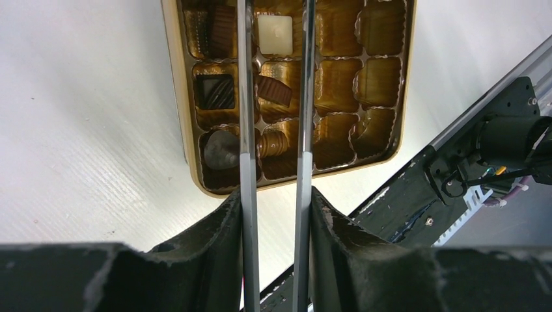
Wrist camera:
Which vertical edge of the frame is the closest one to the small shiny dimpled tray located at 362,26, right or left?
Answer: right
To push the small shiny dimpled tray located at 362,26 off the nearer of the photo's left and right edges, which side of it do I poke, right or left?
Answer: left
